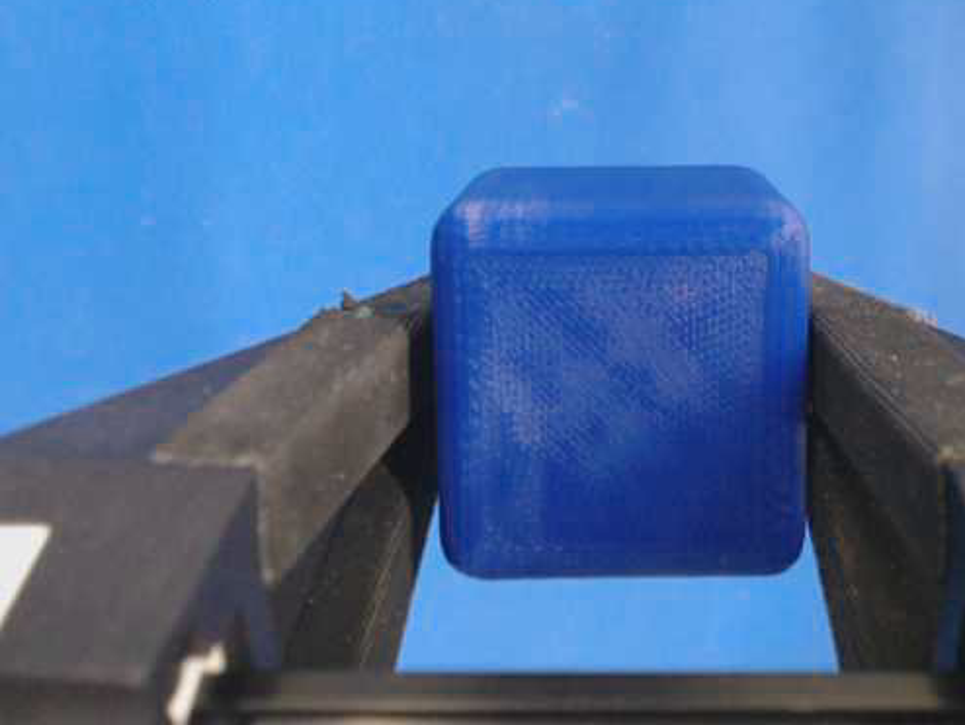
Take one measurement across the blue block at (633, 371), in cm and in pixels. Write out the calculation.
Physical size: about 3.7 cm
Endpoints: (436, 374), (807, 369)
Apparent size = sqrt((807 - 436)^2 + (374 - 369)^2) = 371 px
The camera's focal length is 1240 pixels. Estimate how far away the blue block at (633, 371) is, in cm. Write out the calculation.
Depth = focal length * physical size / apparent size = 1240 * 3.7 / 371 = 12.4 cm
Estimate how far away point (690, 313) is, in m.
0.123
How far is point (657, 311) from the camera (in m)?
0.123
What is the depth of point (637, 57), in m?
0.284
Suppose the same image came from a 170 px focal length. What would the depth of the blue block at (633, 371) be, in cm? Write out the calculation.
Depth = focal length * physical size / apparent size = 170 * 3.7 / 371 = 1.7 cm
